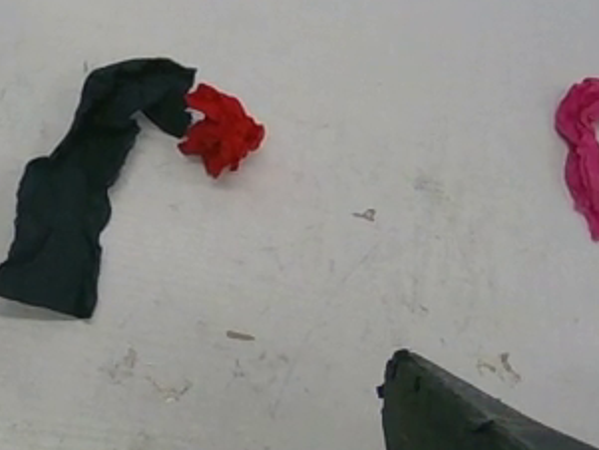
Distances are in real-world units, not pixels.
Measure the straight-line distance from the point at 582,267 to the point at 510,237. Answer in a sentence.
distance from the point at 582,267 to the point at 510,237 is roughly 4 centimetres
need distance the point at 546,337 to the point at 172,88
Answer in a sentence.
The vector from the point at 546,337 to the point at 172,88 has a length of 21 centimetres.
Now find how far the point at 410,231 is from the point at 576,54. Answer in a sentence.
Going straight from the point at 576,54 to the point at 410,231 covers 16 centimetres.
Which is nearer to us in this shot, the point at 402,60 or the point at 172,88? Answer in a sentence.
Checking the point at 402,60 against the point at 172,88, the one with less depth is the point at 172,88.
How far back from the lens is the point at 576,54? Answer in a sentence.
The point at 576,54 lies at roughly 52 centimetres from the camera.
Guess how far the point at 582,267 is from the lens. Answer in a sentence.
The distance between the camera and the point at 582,267 comes out to 46 centimetres.
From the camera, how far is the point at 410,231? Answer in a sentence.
Relative to the camera, the point at 410,231 sits at a depth of 44 centimetres.
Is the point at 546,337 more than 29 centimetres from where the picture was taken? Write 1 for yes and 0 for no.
1
